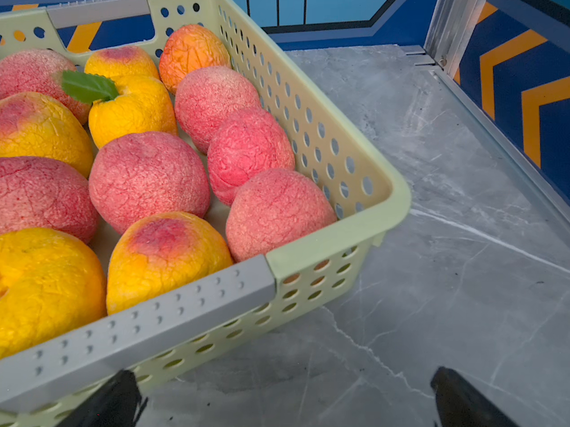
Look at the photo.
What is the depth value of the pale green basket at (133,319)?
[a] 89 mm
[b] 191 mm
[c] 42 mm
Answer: a
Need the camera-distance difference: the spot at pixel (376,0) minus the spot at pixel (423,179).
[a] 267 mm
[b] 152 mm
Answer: b
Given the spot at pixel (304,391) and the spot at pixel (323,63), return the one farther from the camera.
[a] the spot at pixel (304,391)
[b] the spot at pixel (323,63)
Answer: b
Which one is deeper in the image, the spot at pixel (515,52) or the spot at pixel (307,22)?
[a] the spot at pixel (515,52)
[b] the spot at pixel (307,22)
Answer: b
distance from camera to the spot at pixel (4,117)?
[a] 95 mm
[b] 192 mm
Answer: b
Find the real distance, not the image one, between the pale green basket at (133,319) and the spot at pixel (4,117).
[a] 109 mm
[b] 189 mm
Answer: b
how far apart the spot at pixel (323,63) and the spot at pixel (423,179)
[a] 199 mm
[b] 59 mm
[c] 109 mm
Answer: a
